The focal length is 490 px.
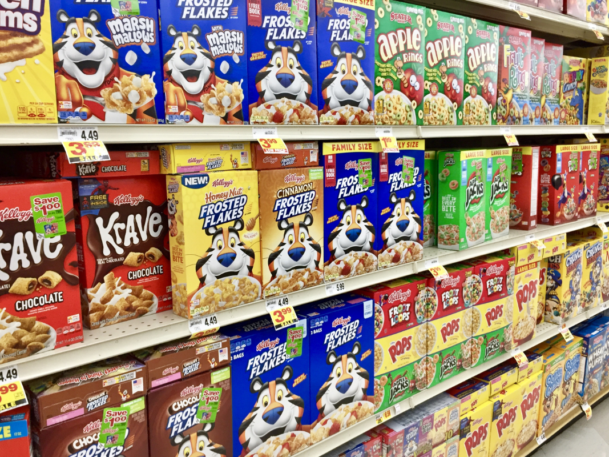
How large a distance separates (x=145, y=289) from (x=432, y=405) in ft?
4.43

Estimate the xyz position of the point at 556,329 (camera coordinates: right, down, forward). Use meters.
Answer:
(1.36, 0.54, 2.58)

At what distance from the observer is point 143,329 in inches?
48.2

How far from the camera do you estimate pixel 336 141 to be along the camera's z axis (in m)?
1.69

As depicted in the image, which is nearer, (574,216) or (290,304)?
(290,304)

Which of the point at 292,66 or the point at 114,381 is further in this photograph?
the point at 292,66

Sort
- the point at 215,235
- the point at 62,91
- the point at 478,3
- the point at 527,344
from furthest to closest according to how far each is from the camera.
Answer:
the point at 527,344
the point at 478,3
the point at 215,235
the point at 62,91

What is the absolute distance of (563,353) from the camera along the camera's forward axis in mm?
2650

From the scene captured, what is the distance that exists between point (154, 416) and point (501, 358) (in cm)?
169

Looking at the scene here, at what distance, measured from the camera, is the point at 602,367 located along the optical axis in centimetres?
302

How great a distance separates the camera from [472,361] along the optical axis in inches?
85.0

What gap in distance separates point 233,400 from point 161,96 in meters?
0.85

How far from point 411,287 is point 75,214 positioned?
1.19m

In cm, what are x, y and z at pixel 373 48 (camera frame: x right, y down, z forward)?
(23, -59, 161)

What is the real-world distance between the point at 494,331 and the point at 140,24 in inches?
75.0

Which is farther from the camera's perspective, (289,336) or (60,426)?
(289,336)

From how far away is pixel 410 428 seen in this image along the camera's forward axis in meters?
1.89

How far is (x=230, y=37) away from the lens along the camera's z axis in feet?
4.20

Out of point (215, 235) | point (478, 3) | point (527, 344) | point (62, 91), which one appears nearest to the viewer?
point (62, 91)

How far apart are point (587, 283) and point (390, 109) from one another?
1.86 m

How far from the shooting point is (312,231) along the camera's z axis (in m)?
1.54

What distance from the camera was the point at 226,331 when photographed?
4.79 feet

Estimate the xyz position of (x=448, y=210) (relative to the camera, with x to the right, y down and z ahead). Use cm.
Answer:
(61, -8, 204)
